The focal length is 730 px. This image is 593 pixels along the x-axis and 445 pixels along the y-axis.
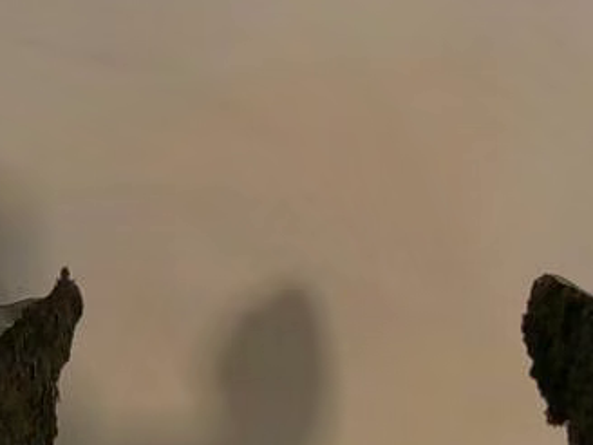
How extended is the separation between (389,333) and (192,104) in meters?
0.06

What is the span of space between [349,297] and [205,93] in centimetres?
5.3

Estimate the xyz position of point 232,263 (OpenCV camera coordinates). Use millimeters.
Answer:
(-13, 8, 150)

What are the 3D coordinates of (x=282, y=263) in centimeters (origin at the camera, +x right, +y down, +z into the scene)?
(-0.3, 0.9, 15.3)

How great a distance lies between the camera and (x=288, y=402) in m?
0.15

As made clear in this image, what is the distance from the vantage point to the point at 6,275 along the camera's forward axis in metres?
0.14

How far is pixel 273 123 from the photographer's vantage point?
0.16m

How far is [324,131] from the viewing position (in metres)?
0.16

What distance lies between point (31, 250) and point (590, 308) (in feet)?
0.32

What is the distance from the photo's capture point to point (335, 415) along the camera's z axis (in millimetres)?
147

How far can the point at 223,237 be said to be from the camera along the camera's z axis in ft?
0.49

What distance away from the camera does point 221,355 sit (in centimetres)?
14.5

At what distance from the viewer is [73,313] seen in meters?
0.11

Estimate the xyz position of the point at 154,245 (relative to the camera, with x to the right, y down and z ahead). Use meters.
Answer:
(-0.029, 0.005, 0.146)

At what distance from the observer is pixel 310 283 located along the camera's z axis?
15.4 cm
